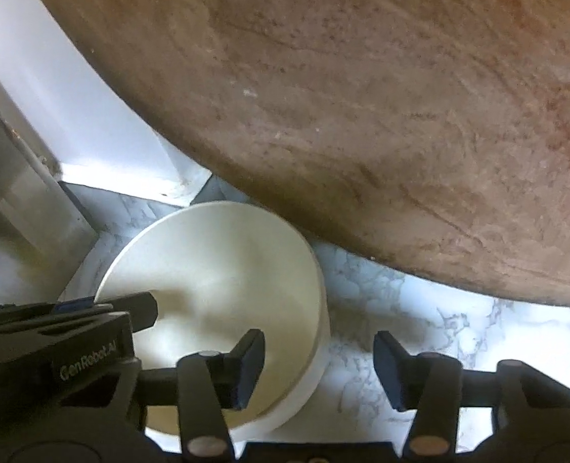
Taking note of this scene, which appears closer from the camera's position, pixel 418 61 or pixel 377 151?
pixel 418 61

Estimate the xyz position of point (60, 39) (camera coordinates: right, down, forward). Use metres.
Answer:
(-0.108, -0.091, 0.138)

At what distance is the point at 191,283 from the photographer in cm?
18.5

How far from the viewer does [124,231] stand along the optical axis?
0.897ft

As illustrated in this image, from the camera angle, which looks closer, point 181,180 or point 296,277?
point 296,277

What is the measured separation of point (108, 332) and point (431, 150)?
0.401 feet

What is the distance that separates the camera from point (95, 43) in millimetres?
107

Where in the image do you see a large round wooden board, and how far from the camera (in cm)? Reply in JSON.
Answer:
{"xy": [404, 98], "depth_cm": 9.8}

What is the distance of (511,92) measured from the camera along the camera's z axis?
0.083 meters

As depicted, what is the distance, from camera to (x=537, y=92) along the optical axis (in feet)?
0.258

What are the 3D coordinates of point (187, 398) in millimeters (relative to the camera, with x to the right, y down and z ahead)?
(-21, 34, 72)

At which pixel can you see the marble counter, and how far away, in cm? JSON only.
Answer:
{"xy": [555, 351], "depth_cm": 15.7}

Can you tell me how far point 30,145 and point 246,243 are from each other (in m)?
0.186

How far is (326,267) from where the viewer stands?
221 millimetres

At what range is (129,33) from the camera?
101 mm

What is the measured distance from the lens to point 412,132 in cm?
10.8

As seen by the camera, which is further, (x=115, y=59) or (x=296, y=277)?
(x=296, y=277)

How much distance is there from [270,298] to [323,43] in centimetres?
12.0

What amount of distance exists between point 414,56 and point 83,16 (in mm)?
105
